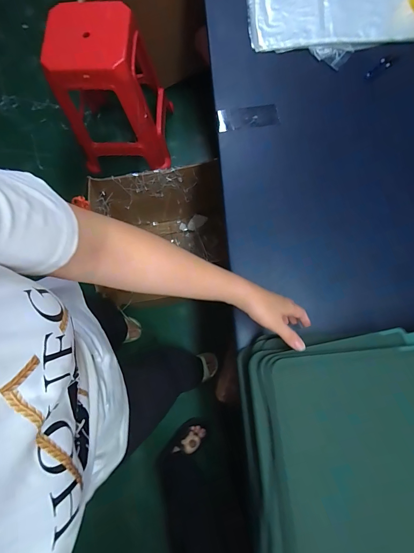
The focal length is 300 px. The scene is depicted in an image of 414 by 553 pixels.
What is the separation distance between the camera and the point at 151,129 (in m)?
1.305

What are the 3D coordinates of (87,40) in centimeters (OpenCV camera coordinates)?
(-43.0, -84.6, 103.7)

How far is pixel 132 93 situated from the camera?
107.6cm

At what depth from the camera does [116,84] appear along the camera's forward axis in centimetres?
103.5

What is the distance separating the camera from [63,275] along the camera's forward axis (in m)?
0.321

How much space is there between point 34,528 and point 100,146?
1388 mm

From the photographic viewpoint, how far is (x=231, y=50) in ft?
2.376

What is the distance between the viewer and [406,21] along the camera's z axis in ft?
2.428

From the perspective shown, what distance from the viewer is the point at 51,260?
0.268 m

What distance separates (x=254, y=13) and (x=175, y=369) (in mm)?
1197

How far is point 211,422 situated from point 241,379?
805 mm

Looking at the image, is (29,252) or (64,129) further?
(64,129)

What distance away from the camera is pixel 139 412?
3.780ft

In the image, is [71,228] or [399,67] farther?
[399,67]

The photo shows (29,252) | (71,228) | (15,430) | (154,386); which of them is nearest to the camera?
(15,430)

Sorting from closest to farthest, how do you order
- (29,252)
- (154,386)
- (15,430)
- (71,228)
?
(15,430) → (29,252) → (71,228) → (154,386)

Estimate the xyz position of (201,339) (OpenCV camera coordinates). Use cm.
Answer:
(-2.7, 28.2, 139.3)

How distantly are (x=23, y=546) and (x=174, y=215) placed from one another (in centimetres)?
125.9

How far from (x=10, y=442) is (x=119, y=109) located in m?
1.673

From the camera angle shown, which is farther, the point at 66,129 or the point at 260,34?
the point at 66,129

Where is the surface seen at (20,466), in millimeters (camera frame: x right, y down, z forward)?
(-123, 125, 205)

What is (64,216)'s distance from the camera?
0.268 meters

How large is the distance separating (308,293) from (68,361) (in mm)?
604
